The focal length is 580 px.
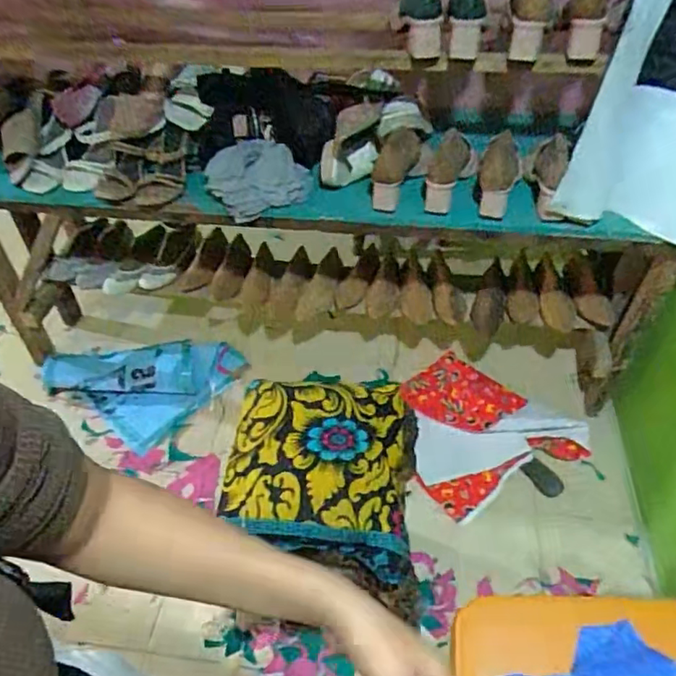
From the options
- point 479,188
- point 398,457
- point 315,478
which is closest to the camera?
point 315,478

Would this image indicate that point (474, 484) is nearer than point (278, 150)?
No

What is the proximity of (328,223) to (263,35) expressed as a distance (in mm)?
381

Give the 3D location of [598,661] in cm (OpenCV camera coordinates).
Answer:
(22.2, 27.6, 49.5)

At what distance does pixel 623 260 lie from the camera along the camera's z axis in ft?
4.062

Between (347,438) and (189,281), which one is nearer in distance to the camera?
(347,438)

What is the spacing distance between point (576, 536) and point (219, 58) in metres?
1.263

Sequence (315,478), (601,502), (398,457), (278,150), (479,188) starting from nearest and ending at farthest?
(315,478) → (398,457) → (479,188) → (278,150) → (601,502)

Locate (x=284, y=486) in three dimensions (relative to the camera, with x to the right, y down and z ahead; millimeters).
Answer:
(-73, 203, 791)

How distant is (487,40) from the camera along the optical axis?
1026 millimetres

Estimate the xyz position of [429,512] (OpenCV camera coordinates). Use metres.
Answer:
(0.207, 0.394, 1.310)

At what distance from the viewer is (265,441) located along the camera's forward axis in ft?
2.814

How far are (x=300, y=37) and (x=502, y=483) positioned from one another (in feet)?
3.423

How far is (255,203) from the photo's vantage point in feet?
3.630

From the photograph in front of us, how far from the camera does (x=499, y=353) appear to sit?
61.48 inches

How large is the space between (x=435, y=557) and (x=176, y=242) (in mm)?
1027

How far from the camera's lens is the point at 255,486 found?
2.620 feet

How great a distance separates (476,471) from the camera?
137.9cm

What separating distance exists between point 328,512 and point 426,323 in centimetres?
80.3

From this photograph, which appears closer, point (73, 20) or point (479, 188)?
point (479, 188)

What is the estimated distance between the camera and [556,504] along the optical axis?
1320 millimetres

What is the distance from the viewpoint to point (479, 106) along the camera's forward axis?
4.101ft

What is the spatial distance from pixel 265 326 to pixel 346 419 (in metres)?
0.865
